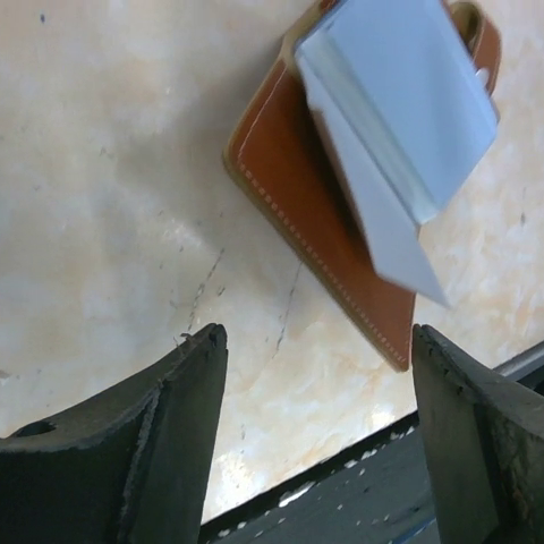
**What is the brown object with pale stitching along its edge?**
It looks like a leather case or holder.

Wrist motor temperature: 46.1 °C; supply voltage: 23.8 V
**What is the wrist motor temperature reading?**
The wrist motor temperature is 46.1 °C.

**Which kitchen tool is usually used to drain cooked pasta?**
A colander

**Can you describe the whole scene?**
A brown stitched leather-like case lies on a pale, marbled surface with scattered dark marks, with a light blue and white item on top of it. Two dark gripper fingers reach in from the bottom of the view, and a dark edge of the surface shows between them.

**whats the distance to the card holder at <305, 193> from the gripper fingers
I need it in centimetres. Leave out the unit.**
4.3

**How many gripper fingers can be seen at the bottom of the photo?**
Two fingers

